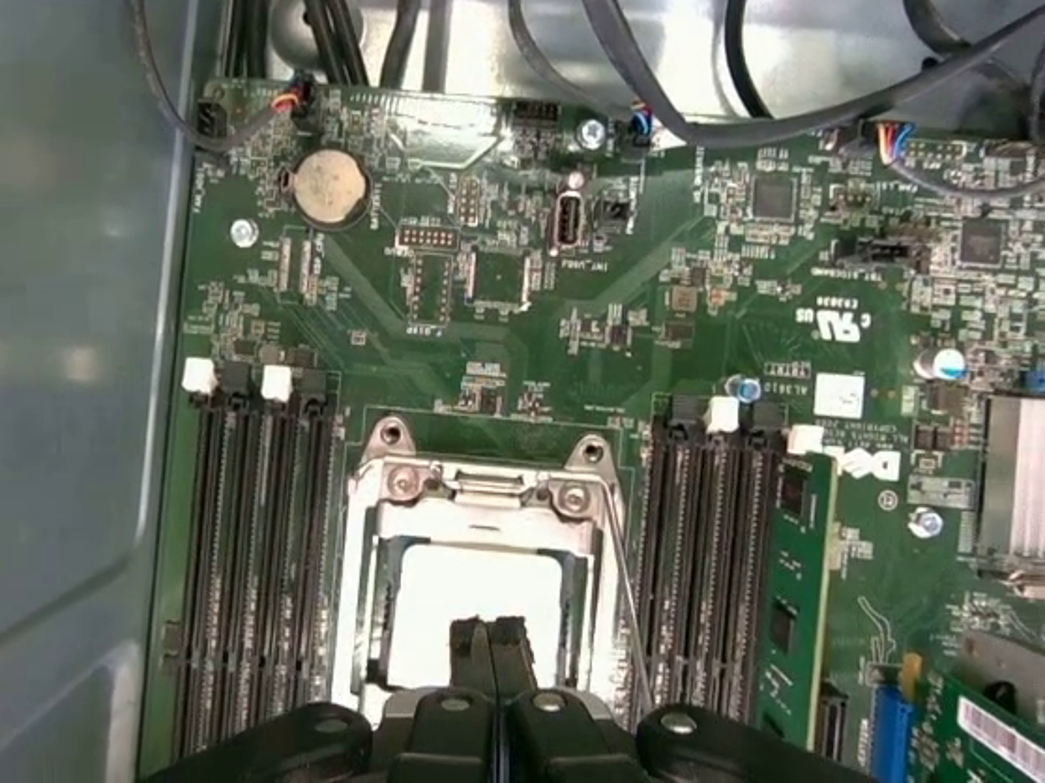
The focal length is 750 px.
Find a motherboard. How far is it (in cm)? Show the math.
Location: (502, 341)
Edges: (169, 429), (1031, 440)
Apparent span = √((1031 − 169)² + (440 − 429)²) = 862 px
Real span ≈ 23.1 cm
Distance from the camera = focal length × real span ÷ apparent span = 750 × 23.1 ÷ 862 = 20.1 cm
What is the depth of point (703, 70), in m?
0.218
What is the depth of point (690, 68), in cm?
21.9
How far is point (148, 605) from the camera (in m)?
0.207
